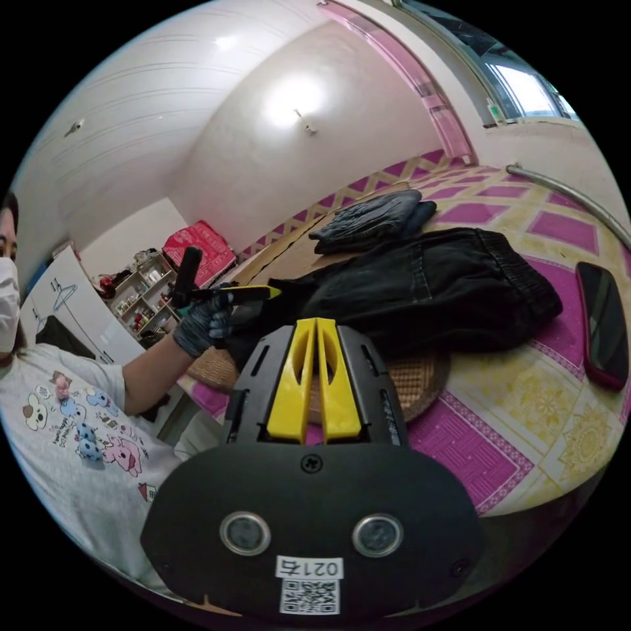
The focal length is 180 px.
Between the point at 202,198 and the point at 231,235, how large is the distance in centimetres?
85.5

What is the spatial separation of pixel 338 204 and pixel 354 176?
0.382 metres

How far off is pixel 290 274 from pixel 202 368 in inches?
19.62

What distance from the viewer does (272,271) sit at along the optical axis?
3.314 ft

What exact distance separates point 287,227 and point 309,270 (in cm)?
210.1

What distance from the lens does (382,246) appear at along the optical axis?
39.3 cm

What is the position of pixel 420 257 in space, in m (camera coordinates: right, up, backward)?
(0.182, 0.110, -0.290)

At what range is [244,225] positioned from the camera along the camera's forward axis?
259.9cm

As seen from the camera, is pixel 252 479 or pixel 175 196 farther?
pixel 175 196

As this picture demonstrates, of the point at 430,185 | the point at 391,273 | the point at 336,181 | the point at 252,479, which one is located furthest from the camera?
the point at 336,181

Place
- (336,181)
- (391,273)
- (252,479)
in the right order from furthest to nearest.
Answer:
(336,181)
(391,273)
(252,479)

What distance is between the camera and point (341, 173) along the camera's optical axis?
5.390 ft

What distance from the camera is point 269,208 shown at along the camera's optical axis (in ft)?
7.427

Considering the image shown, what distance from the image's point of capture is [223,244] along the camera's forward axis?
2949 mm

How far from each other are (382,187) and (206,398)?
221.4 centimetres

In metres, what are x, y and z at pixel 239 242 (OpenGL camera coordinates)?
(-1.349, 1.345, -2.894)

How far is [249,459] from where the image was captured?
1.73 inches

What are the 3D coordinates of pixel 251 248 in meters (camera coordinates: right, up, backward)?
(-1.126, 1.212, -2.918)

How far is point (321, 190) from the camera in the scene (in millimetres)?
1868

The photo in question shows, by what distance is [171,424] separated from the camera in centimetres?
184.8

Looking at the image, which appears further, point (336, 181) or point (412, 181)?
point (336, 181)

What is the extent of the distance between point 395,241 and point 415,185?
1.216 m
